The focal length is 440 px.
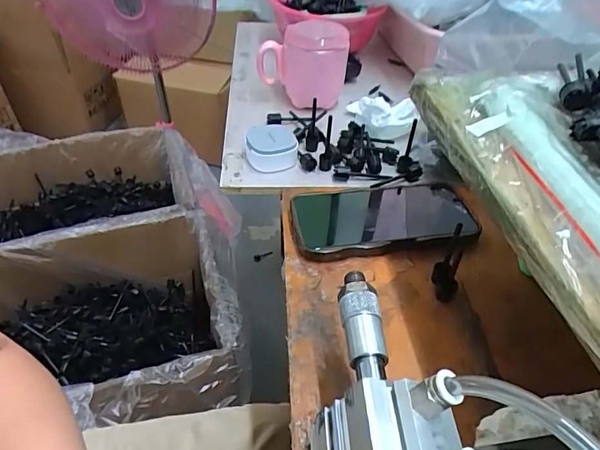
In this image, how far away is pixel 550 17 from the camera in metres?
0.313

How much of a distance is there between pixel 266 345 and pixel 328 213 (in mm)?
662

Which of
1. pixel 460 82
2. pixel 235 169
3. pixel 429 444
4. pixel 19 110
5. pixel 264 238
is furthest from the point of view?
pixel 19 110

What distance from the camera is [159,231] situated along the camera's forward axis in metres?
0.805

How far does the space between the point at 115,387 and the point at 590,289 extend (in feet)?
1.851

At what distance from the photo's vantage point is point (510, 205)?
231 millimetres

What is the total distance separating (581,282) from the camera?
0.611 ft

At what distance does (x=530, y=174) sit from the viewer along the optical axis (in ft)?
0.781

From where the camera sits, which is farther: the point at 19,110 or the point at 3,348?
the point at 19,110

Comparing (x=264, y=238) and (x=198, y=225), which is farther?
(x=264, y=238)

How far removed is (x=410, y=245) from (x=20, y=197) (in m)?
0.978

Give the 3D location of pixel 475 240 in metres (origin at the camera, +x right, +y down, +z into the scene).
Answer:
(0.157, 0.014, 0.390)

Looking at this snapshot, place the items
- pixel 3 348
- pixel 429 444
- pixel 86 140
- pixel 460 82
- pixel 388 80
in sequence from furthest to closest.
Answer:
1. pixel 86 140
2. pixel 388 80
3. pixel 460 82
4. pixel 3 348
5. pixel 429 444

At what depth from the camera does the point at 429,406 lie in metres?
0.190

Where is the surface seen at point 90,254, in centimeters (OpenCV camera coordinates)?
(-37.5, 5.2, 77.9)

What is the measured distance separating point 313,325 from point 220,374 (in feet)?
1.056

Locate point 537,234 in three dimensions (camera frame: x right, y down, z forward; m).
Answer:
(0.114, 0.005, 0.211)

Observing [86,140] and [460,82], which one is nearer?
[460,82]

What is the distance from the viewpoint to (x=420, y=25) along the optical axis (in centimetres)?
57.4

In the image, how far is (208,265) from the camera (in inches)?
27.82

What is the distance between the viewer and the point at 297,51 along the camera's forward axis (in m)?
0.509

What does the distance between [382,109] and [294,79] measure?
13.7cm

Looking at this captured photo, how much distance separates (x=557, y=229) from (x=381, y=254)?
0.600 ft
